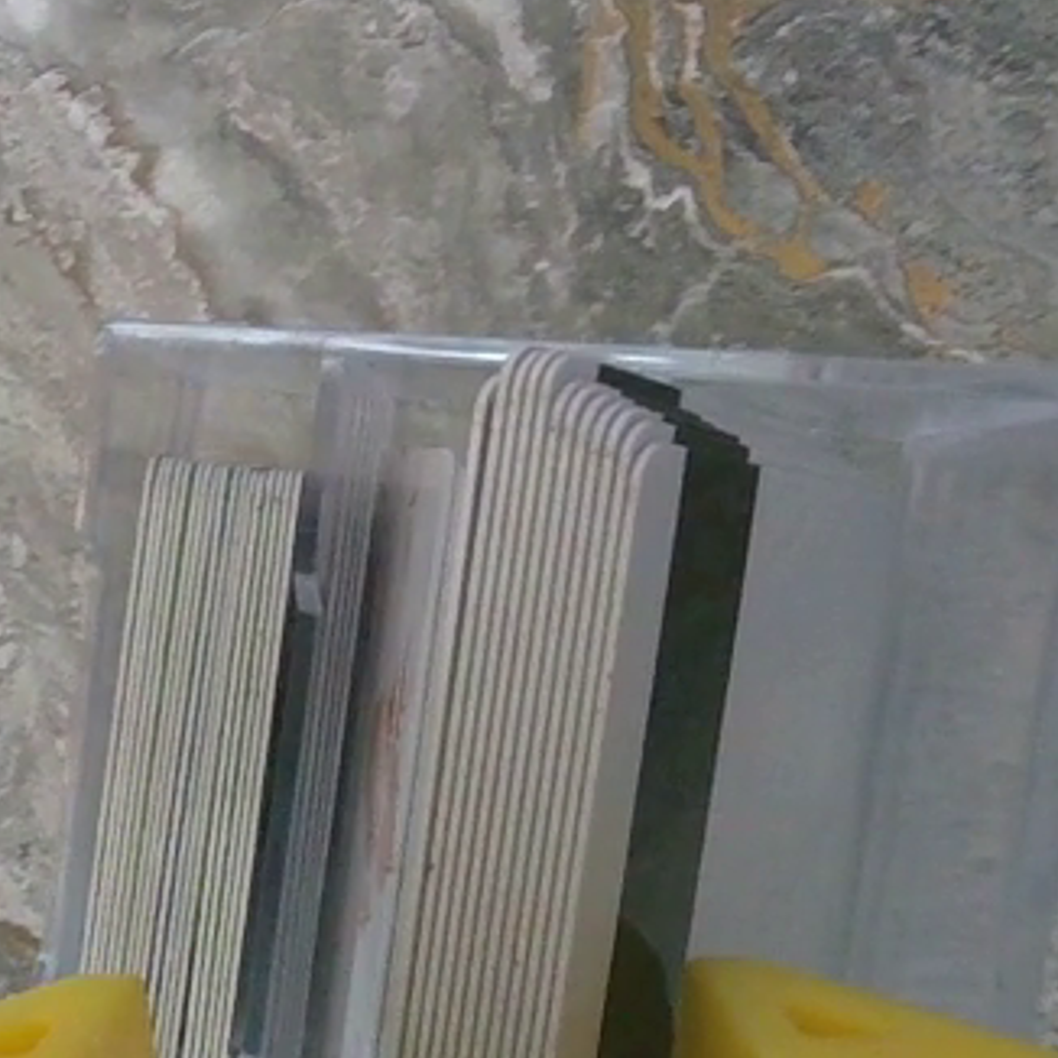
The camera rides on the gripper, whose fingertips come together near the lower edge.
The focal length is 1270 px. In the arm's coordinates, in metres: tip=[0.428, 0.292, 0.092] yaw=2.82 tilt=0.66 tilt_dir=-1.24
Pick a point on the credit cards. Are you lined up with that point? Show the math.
Credit cards: pixel (543, 744)
Going straight down, the gripper lands at: (414, 1026)
Offset right in the picture ≈ 0.012 m
Offset up in the picture ≈ 0.021 m
Picture right, in the arm's axes = (cos(yaw), sin(yaw)) = (cos(2.82), sin(2.82)) = (-0.949, 0.316)
Picture up, in the arm's axes = (-sin(yaw), cos(yaw)) = (-0.316, -0.949)
Move = offset right × picture right + offset up × picture up = 0.012 × (-0.949, 0.316) + 0.021 × (-0.316, -0.949) = (-0.018, -0.016) m
Target = tip + move = (0.428, 0.292) + (-0.018, -0.016) = (0.410, 0.276) m
Length of the move = √((-0.018)² + (-0.016)²) = 0.024 m
Lined up (within 0.02 m)? 0.024 ≥ 0.02, so no
